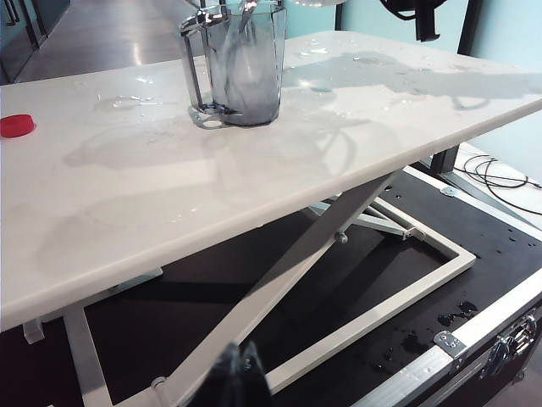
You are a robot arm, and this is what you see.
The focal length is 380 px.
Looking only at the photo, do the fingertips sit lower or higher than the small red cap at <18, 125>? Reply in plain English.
In the photo, the fingertips appear lower than the small red cap at <18, 125>.
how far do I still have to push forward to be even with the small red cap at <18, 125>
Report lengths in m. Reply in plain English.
The forward distance from the fingertips along the gripper's axis to the small red cap at <18, 125> is 0.309 meters.
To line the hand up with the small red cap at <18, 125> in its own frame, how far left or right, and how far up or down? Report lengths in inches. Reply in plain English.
The sideways and vertical offset from the gripper's axis to the small red cap at <18, 125> is 10.0 inches left and 1.5 inches down.
